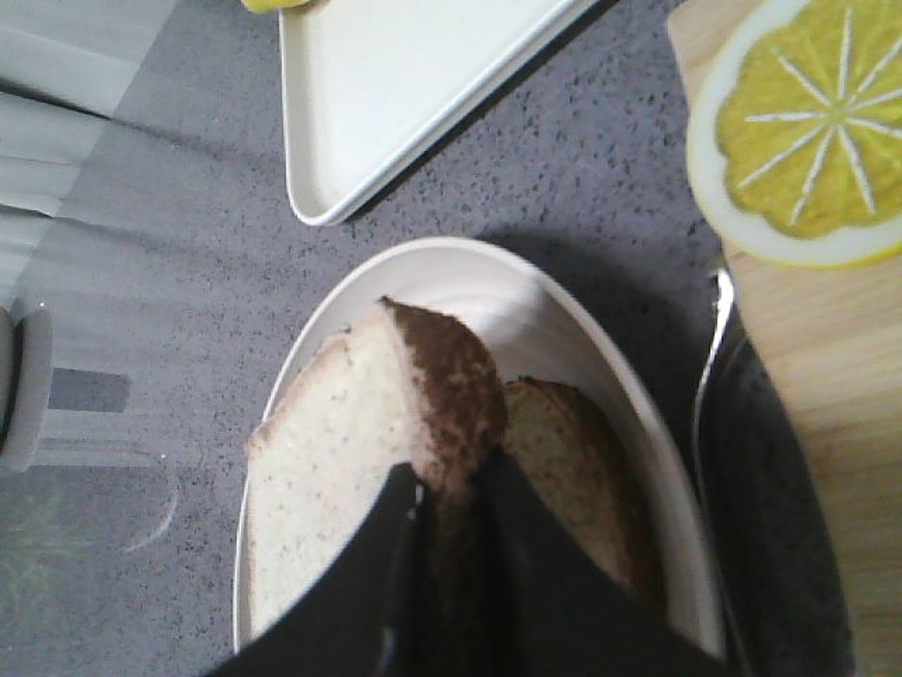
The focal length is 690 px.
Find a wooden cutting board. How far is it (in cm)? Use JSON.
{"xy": [825, 327], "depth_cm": 12.3}
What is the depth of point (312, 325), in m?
0.243
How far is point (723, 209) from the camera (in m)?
0.137
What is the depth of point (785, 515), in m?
0.134
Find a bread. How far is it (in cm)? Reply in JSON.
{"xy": [561, 440], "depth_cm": 15.7}
